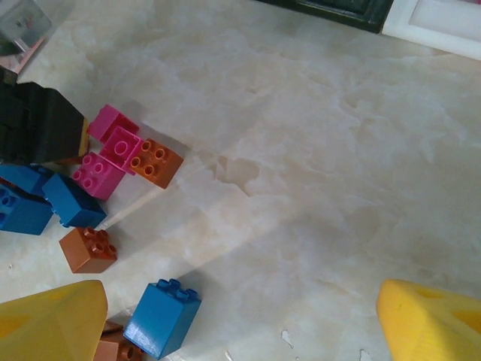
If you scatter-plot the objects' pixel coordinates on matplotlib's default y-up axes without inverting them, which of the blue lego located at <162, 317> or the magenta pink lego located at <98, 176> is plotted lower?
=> the magenta pink lego
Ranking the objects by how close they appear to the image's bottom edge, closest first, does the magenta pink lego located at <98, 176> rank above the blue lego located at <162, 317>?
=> no
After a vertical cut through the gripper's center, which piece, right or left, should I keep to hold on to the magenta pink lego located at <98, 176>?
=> left
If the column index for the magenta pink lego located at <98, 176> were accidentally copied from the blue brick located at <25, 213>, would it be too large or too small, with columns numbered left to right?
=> too small
